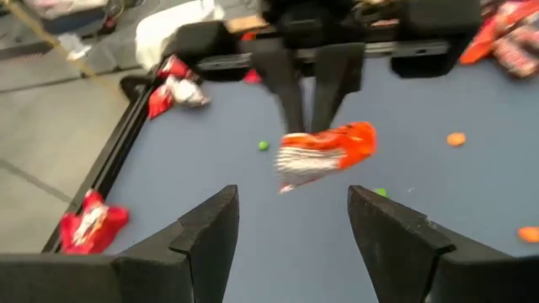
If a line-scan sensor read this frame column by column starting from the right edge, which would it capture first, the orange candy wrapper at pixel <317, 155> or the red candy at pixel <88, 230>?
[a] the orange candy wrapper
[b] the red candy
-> a
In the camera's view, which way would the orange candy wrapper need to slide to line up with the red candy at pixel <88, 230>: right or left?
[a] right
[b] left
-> b
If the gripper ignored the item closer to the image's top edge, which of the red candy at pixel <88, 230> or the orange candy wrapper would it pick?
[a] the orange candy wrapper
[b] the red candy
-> b
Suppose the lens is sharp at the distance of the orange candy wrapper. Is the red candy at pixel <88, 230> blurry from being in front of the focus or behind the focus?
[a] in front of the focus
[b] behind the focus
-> b
